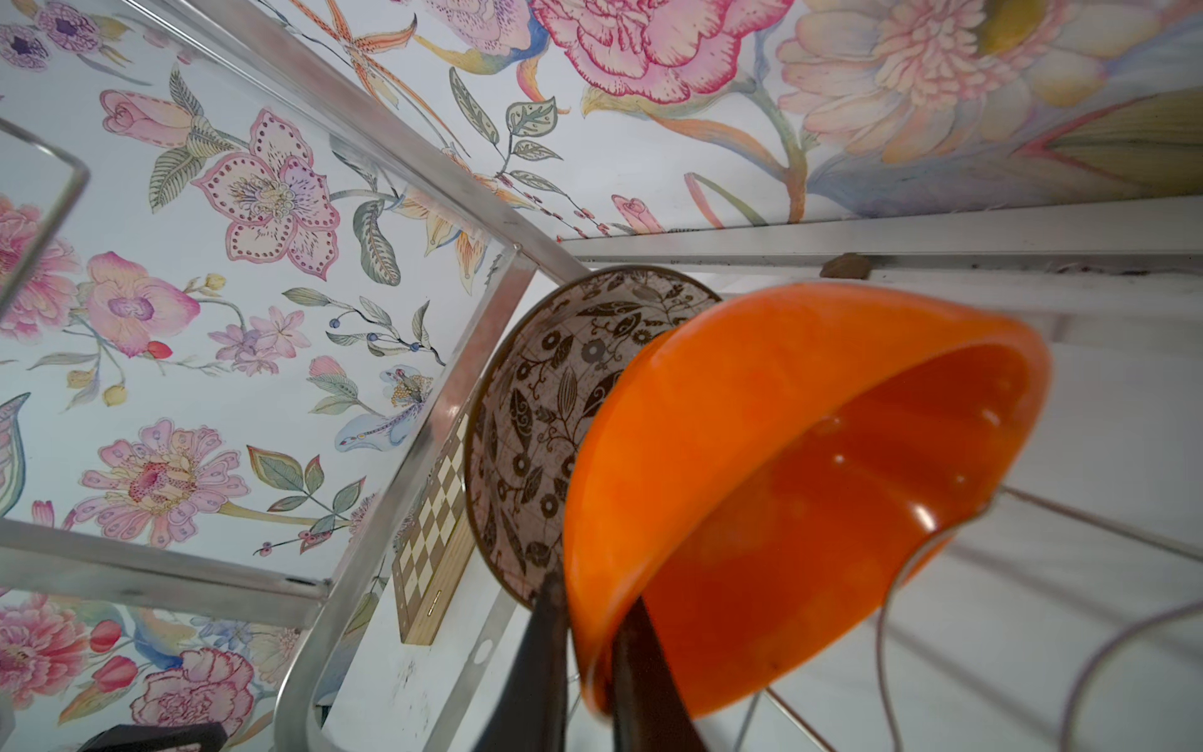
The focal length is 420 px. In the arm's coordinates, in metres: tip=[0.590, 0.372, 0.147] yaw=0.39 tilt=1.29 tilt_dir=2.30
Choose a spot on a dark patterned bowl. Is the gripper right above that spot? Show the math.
Dark patterned bowl: pixel (561, 358)
Going straight down, the gripper lands at: (844, 651)
Offset right in the image ≈ -0.035 m
Offset up in the image ≈ 0.092 m
Image right, in the arm's axes = (cos(yaw), sin(yaw)) = (cos(0.39), sin(0.39)) = (0.925, 0.380)
Image up, in the arm's axes = (-sin(yaw), cos(yaw)) = (-0.380, 0.925)
Move = offset right × image right + offset up × image up = -0.035 × (0.925, 0.380) + 0.092 × (-0.380, 0.925) = (-0.067, 0.072) m
Target = tip + move = (0.590, 0.372) + (-0.067, 0.072) = (0.523, 0.444) m
Length of the move = √((-0.067)² + 0.072²) = 0.098 m
Lined up (within 0.02 m)? 0.098 ≥ 0.02, so no
